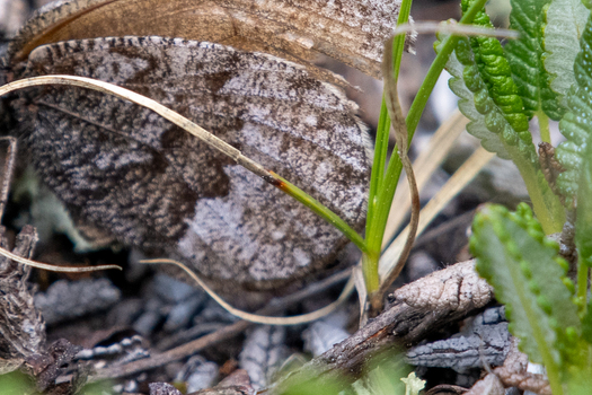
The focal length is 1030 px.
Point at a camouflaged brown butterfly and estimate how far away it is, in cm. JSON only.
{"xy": [220, 89], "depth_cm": 8.1}
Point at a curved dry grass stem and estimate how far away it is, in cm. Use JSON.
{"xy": [405, 161], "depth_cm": 7.0}
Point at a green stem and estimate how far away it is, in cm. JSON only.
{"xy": [431, 80], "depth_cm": 7.0}
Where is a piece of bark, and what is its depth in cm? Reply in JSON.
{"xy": [10, 301], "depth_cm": 7.8}
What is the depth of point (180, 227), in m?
0.09
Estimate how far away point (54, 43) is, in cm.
8.3
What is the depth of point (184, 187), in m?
0.09
